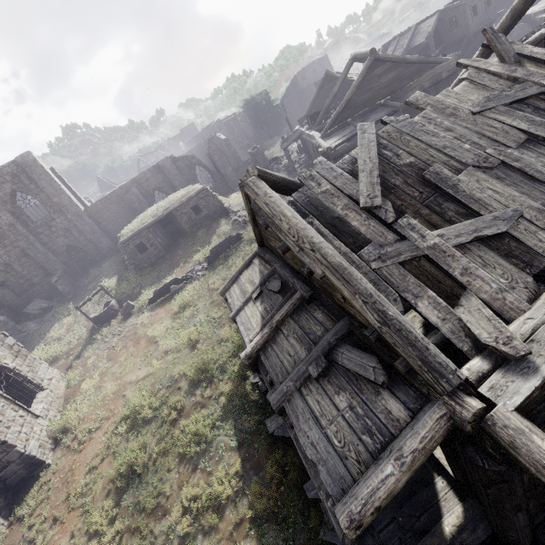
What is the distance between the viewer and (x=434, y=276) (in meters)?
4.43

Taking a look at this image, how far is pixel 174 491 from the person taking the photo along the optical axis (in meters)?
8.23

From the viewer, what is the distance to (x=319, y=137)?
18125mm

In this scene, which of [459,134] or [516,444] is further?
[459,134]

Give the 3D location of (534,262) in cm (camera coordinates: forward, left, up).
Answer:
(416, -400, 15)

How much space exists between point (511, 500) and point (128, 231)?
24717mm

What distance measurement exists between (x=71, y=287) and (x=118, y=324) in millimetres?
10944

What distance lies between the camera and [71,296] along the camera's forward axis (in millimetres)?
23891

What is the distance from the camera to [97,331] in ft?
60.8

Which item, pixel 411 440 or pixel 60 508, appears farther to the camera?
pixel 60 508

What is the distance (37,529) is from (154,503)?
4616 millimetres

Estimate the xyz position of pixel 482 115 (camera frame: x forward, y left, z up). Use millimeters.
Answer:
(5543, -4270, 3196)

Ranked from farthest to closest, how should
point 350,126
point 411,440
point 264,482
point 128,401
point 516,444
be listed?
point 350,126, point 128,401, point 264,482, point 411,440, point 516,444

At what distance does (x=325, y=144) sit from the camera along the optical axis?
1678 centimetres

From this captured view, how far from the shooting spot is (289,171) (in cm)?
3011

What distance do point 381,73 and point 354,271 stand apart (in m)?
17.6

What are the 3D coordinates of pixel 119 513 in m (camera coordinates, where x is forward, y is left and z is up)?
(8.34, 4.68, -7.37)

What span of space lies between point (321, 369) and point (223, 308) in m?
10.5

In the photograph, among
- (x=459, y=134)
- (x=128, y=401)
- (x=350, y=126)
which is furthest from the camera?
(x=350, y=126)

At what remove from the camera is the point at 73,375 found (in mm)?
15758

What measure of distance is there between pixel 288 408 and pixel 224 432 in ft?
16.6

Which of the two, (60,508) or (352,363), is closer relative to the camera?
(352,363)

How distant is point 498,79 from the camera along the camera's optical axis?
19.3 feet
